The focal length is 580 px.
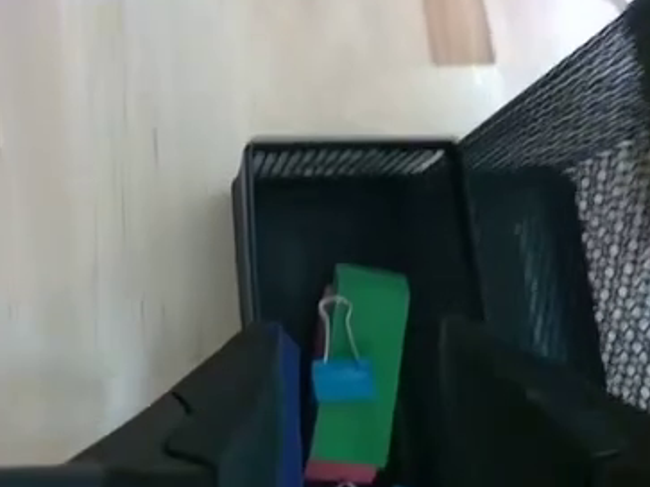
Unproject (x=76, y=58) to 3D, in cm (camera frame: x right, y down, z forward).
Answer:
(-6.9, -5.1, 15.9)

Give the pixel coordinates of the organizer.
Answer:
[572, 260]

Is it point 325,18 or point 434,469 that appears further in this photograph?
point 325,18

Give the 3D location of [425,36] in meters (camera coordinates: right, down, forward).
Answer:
(0.032, -0.066, 0.185)

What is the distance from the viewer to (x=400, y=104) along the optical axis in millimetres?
179

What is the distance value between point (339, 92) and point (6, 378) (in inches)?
4.67

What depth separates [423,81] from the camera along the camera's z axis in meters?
0.182

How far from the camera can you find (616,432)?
0.065 m

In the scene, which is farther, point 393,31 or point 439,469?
point 393,31

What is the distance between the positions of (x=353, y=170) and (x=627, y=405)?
0.101 m

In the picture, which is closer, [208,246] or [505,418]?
[505,418]

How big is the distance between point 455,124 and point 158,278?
10.0 centimetres

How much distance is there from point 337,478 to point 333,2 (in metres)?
0.137

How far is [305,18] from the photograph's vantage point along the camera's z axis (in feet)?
0.579

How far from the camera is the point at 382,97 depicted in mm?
178

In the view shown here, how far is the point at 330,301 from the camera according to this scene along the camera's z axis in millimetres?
152

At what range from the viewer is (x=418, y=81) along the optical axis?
0.595 feet

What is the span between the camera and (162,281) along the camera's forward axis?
0.507 feet
